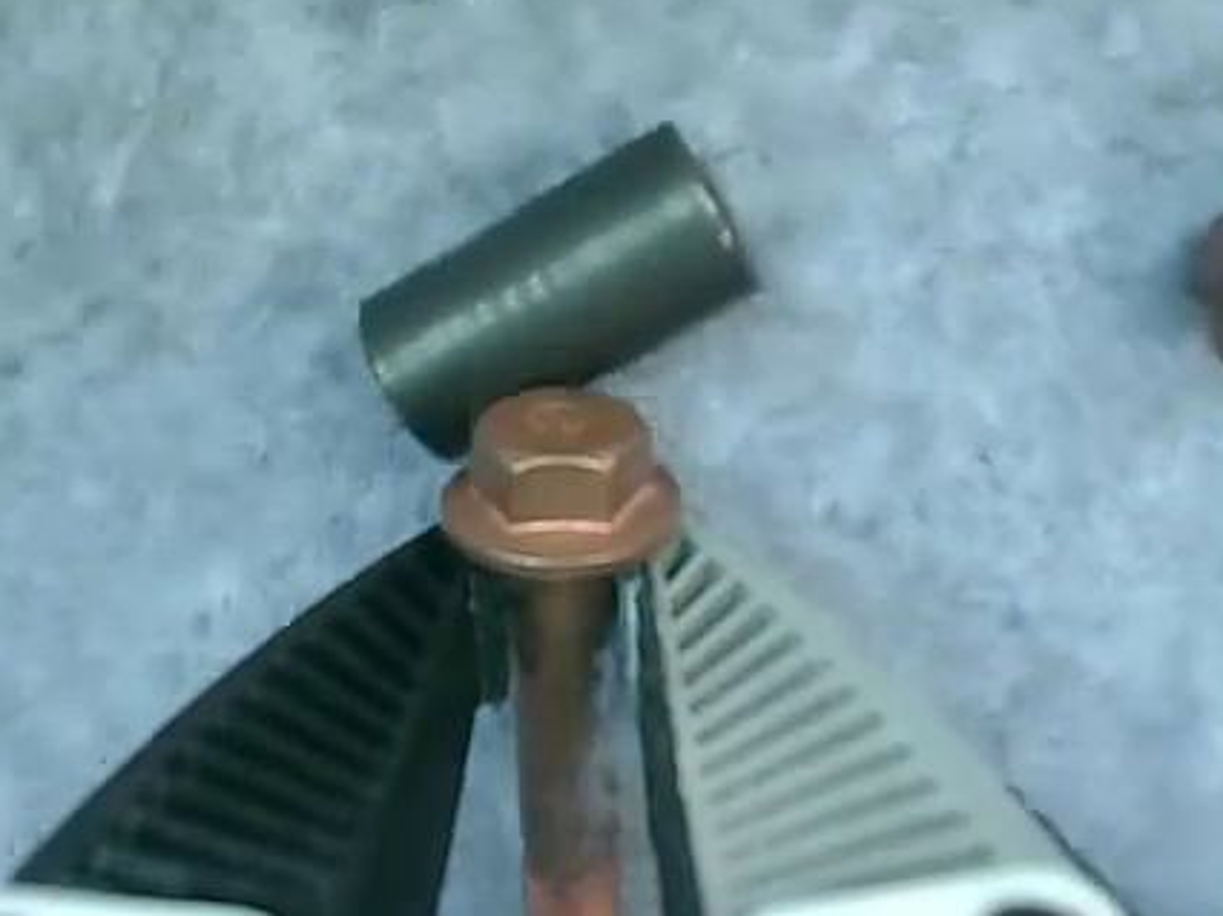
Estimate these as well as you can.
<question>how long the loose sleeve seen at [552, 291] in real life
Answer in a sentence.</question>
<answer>The estimate for the length of the loose sleeve seen at [552, 291] is 0.04 m.</answer>
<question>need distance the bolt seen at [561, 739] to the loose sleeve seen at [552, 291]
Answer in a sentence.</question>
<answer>The bolt seen at [561, 739] and the loose sleeve seen at [552, 291] are 0.04 m apart.</answer>
